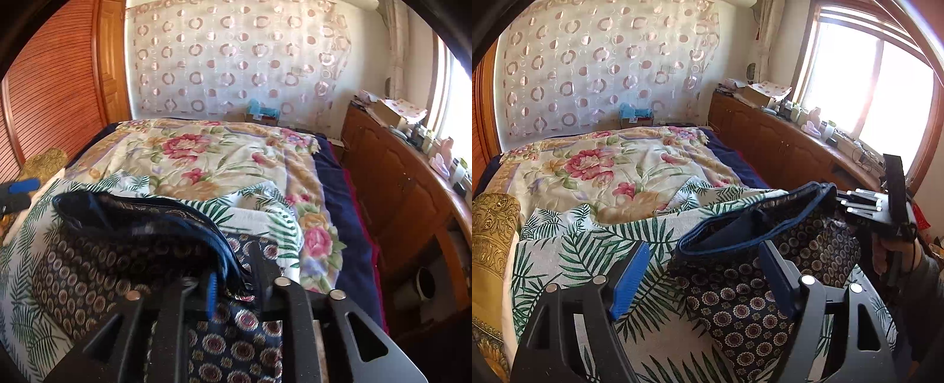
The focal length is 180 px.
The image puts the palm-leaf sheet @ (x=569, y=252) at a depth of 16.6cm.
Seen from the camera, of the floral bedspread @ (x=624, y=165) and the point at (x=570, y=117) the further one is the point at (x=570, y=117).
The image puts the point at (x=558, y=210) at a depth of 46.4cm.
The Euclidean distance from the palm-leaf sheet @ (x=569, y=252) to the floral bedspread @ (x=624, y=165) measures 66.0cm.
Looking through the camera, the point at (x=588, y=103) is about 123.4cm away.
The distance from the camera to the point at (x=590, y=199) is 54.7cm.
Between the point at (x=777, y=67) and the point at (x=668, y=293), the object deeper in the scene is the point at (x=777, y=67).
